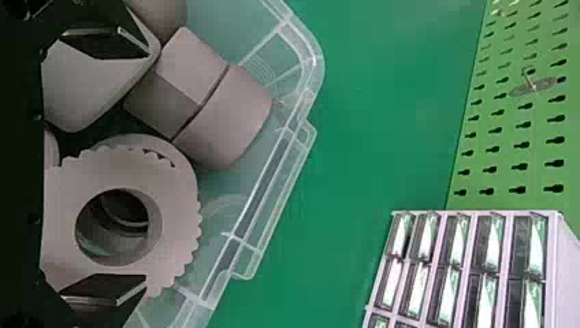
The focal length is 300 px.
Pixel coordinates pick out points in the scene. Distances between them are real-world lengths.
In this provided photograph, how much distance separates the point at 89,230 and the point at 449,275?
39.8 cm

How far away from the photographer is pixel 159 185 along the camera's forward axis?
20.3cm

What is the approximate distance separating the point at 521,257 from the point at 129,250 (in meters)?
0.405

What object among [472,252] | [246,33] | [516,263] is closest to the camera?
[246,33]

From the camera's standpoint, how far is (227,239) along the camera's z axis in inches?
7.82

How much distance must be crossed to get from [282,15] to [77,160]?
0.187 m

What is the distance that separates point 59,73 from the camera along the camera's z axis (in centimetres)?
18.8

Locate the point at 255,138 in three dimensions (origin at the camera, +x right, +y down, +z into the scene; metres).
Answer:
(-0.033, -0.025, 0.267)

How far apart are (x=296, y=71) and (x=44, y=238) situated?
223 millimetres

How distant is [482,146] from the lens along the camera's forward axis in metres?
0.626

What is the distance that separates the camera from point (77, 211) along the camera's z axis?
6.97 inches

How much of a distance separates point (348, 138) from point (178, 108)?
0.294 meters

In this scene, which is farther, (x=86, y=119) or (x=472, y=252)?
(x=472, y=252)

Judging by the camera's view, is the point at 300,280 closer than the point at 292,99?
No

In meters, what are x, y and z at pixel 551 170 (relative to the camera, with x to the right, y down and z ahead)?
(0.446, 0.006, 0.500)

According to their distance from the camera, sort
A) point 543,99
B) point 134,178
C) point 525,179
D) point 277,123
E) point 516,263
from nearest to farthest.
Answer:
point 134,178 → point 277,123 → point 516,263 → point 525,179 → point 543,99

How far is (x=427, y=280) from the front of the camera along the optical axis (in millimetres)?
399

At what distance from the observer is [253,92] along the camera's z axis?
0.270m

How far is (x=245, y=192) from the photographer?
0.719ft

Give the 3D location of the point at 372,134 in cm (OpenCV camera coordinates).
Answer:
(14.1, -5.6, 51.1)

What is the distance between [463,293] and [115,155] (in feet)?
1.307

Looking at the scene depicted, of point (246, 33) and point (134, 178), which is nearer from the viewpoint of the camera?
point (134, 178)

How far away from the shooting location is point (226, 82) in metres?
0.254
